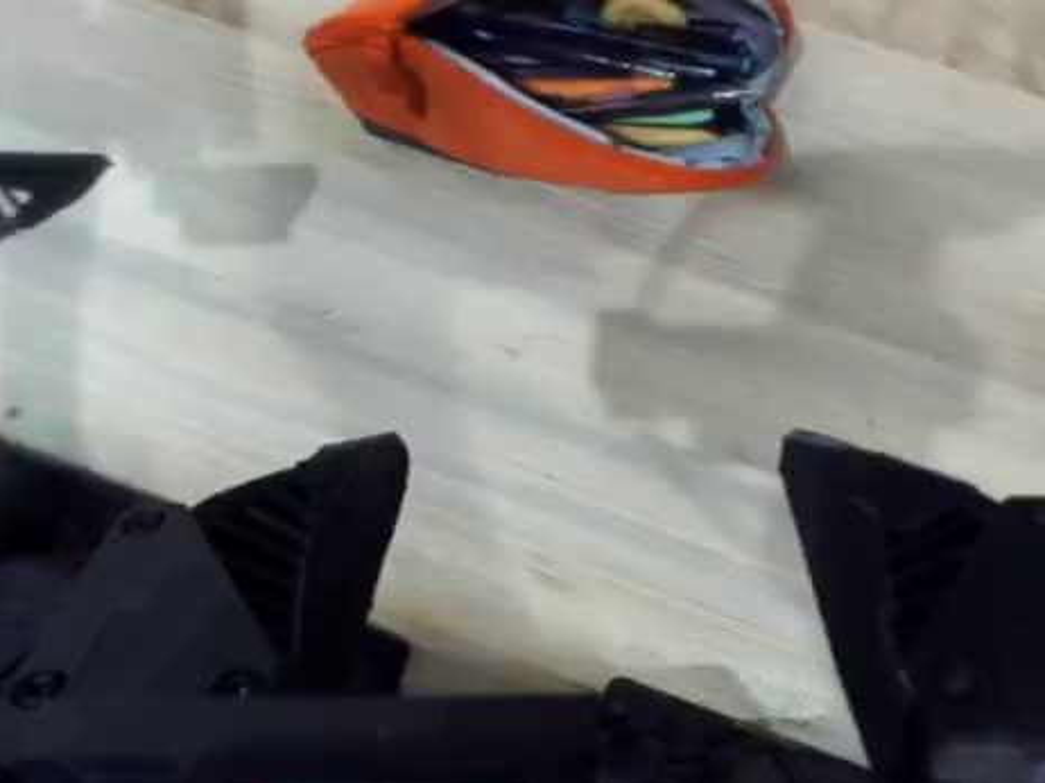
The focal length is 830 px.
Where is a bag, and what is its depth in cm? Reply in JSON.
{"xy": [510, 114], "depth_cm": 35.5}
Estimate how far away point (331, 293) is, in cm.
48.3
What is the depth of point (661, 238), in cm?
44.6
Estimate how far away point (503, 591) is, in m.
0.509
